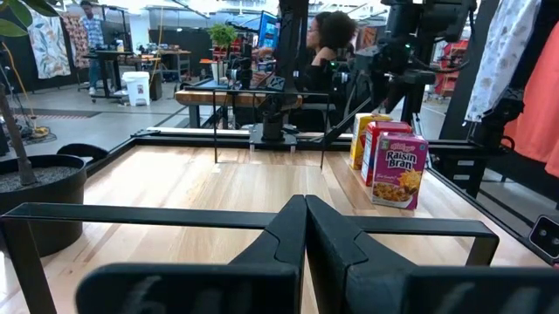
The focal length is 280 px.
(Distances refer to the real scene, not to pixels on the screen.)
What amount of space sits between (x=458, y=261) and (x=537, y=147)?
3.606 meters

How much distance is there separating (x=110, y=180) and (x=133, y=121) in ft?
14.681

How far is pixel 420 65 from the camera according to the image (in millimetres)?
524

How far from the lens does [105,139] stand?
11.955ft

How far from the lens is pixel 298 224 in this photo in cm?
7.9

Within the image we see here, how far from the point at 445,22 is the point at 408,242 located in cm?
38.4

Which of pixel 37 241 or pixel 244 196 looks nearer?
pixel 37 241

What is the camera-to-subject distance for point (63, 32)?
16.557 feet

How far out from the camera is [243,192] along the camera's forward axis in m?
0.531

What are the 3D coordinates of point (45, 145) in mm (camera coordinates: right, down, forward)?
(-2820, -174, 3349)

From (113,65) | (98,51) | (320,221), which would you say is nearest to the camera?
(320,221)

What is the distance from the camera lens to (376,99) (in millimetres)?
612

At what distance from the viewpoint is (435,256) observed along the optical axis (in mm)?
378

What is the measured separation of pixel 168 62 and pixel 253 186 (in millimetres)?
5754

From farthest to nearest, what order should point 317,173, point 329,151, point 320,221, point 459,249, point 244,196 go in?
point 329,151
point 317,173
point 244,196
point 459,249
point 320,221

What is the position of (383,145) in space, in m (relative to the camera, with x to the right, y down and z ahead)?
(0.168, -0.024, 0.469)

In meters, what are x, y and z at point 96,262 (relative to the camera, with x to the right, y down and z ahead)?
(-0.227, 0.126, 0.345)

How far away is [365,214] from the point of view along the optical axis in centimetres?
47.7

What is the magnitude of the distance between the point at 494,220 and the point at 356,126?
12.05 inches

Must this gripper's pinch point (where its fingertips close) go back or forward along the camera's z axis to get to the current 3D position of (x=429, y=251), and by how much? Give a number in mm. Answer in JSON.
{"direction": "forward", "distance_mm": 278}

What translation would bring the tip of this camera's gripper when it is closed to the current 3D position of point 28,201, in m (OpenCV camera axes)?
(-0.287, 0.026, 0.197)

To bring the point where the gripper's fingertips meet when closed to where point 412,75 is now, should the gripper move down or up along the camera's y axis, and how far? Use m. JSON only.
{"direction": "up", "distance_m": 0.170}

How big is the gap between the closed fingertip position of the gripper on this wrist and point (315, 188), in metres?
0.455

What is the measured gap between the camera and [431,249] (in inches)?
15.52

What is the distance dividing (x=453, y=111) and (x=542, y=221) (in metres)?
3.561

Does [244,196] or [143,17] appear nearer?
[244,196]

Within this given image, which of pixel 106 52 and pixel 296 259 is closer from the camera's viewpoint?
pixel 296 259
